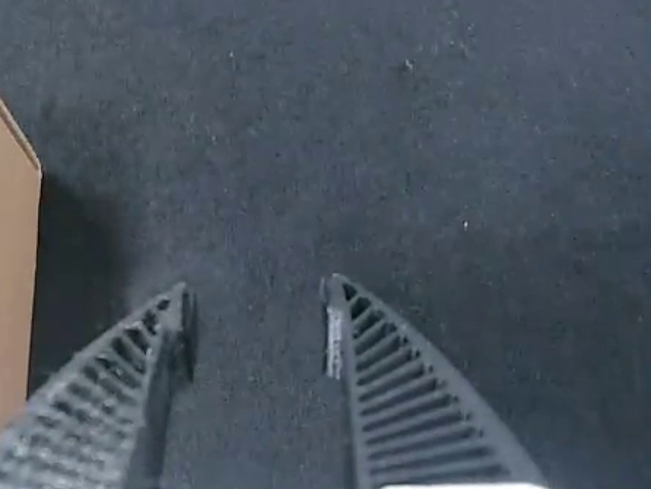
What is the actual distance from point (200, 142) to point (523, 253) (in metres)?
0.115

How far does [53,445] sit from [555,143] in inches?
7.87

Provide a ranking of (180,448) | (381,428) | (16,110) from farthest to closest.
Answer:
(16,110) → (180,448) → (381,428)

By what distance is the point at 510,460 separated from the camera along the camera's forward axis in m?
0.091

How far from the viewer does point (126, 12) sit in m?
0.249

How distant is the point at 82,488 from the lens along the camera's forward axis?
0.272ft

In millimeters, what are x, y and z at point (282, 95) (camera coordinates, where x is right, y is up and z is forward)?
(-16, 54, 240)

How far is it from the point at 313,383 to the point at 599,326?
0.298 feet

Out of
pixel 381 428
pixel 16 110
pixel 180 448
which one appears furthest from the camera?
pixel 16 110

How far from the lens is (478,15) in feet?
0.839

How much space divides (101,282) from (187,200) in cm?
4.0

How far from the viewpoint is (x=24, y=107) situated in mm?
232

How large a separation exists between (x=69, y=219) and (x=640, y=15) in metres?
0.222

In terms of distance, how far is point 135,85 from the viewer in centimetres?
23.8

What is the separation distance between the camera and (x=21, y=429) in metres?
0.090

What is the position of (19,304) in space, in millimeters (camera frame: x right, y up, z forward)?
(-92, -18, 193)

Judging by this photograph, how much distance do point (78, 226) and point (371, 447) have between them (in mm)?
157

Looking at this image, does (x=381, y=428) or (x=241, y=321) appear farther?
(x=241, y=321)

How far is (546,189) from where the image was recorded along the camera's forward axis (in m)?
0.232

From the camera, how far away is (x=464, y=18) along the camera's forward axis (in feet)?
0.837

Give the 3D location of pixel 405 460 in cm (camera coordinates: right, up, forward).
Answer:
(1.0, -2.8, 9.0)

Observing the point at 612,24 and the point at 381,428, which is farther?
the point at 612,24

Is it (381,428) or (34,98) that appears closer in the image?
(381,428)
